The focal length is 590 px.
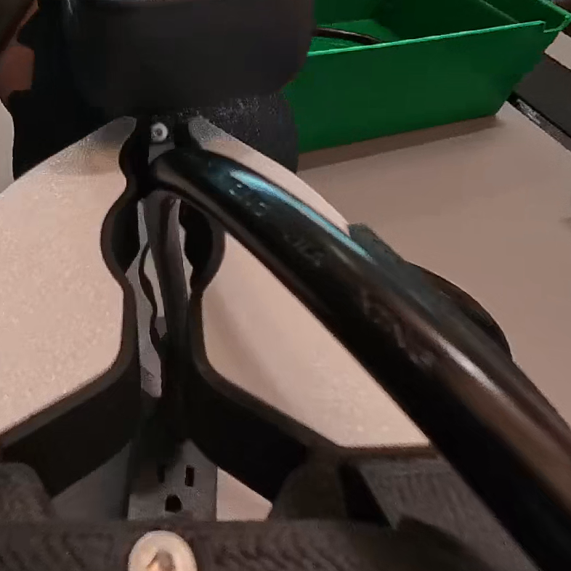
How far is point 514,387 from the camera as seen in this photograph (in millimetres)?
66

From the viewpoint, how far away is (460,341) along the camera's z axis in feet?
0.223

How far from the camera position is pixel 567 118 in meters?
0.586

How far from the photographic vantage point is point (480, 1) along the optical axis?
545mm

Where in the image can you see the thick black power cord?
[370, 287]

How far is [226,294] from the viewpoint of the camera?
3.31 inches

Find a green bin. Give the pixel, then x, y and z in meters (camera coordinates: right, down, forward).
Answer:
[408,68], at (0.088, -0.166, 0.440)

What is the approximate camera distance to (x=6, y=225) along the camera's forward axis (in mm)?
87

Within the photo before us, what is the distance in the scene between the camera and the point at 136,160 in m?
0.114

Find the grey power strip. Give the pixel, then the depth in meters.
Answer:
[170,484], 0.280 meters
